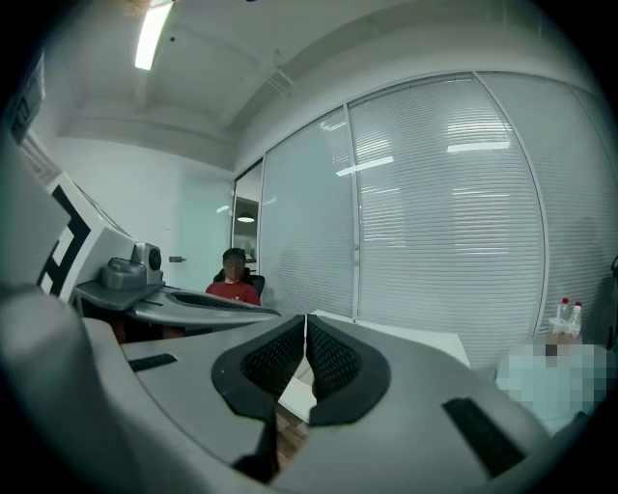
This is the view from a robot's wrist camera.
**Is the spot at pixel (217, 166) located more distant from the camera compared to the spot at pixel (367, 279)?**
yes

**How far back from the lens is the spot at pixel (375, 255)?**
0.83 meters

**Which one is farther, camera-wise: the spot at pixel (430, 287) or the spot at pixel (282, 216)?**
the spot at pixel (282, 216)

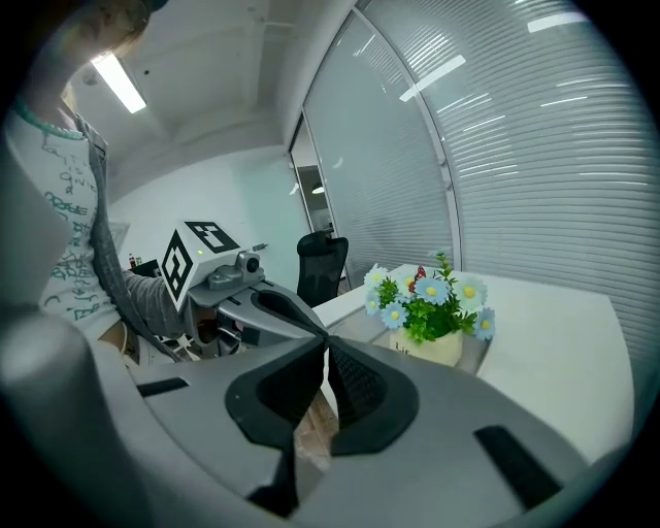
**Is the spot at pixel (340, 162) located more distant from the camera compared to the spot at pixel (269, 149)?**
no

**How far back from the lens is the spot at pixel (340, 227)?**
1.44 meters

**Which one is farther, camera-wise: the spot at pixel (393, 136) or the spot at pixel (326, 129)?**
the spot at pixel (326, 129)

